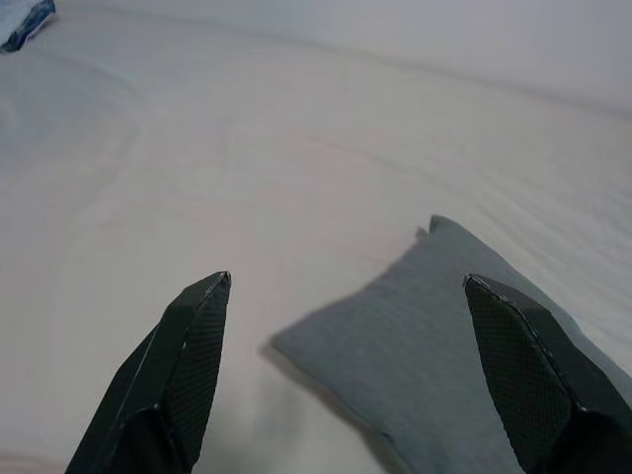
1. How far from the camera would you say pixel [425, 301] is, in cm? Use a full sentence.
Pixel [425, 301] is at a depth of 33.8 centimeters.
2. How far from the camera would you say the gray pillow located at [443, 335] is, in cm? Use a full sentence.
The gray pillow located at [443, 335] is at a depth of 31.9 centimeters.
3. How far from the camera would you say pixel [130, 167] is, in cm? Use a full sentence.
Pixel [130, 167] is at a depth of 50.8 centimeters.
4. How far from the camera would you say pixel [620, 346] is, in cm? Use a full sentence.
Pixel [620, 346] is at a depth of 45.0 centimeters.
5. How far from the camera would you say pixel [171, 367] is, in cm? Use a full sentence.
Pixel [171, 367] is at a depth of 7.3 centimeters.
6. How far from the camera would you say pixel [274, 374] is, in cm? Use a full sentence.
Pixel [274, 374] is at a depth of 35.5 centimeters.
